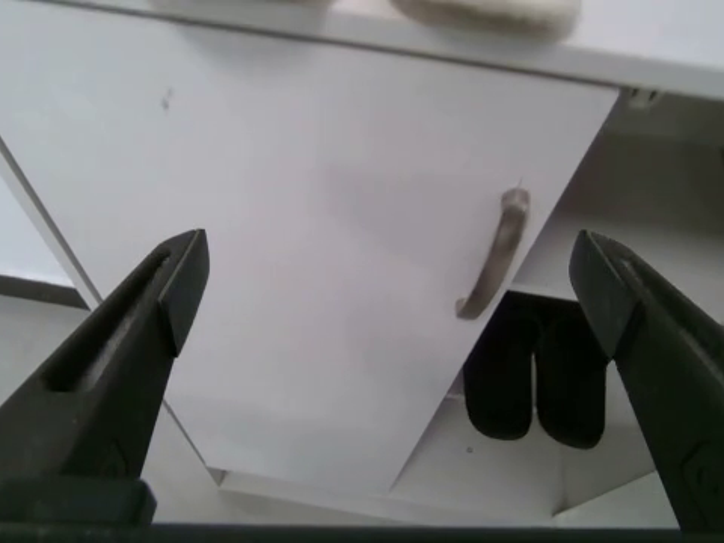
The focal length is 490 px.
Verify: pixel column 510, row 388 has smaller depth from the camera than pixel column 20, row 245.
yes
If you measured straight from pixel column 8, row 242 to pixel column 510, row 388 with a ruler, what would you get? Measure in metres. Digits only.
0.739
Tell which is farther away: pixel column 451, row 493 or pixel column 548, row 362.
pixel column 451, row 493
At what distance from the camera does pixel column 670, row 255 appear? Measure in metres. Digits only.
0.438
